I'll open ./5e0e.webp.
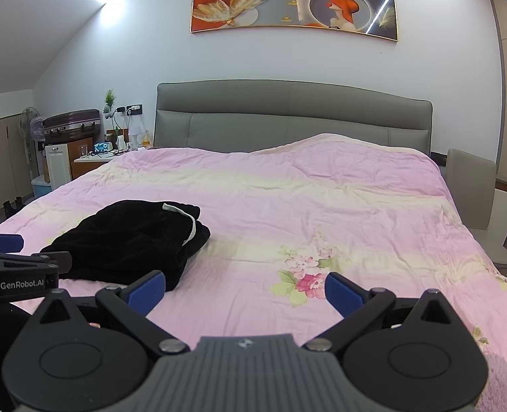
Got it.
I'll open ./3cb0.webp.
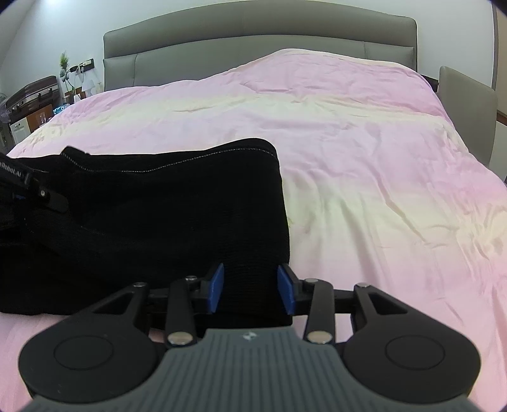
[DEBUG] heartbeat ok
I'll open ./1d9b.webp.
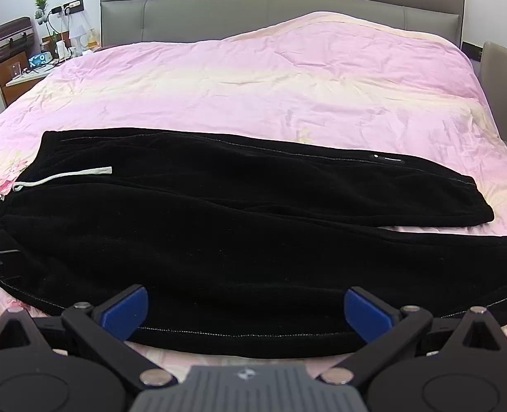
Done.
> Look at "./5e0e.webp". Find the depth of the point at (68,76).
1.71 m
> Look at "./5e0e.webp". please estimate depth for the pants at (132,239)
0.43 m
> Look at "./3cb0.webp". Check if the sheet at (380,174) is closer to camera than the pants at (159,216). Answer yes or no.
No
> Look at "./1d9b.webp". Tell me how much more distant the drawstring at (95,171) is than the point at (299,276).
0.11 m
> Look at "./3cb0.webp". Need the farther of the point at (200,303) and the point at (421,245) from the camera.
The point at (421,245)
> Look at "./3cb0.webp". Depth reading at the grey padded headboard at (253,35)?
0.92 m
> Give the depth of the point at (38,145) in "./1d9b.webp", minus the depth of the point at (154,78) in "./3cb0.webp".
-0.40 m
